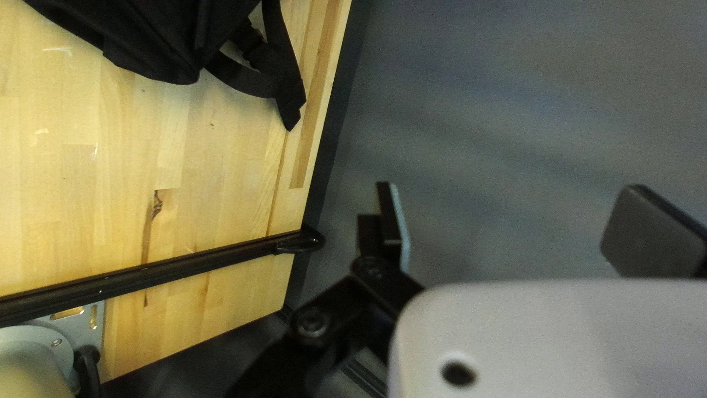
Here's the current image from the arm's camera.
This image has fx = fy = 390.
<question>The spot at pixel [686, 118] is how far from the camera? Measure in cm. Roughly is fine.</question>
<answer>45 centimeters</answer>
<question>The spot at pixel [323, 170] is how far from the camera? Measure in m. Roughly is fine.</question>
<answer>0.73 meters</answer>
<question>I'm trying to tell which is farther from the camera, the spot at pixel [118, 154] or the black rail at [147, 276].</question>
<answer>the black rail at [147, 276]</answer>
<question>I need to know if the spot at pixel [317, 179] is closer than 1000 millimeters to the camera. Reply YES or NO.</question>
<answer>YES</answer>
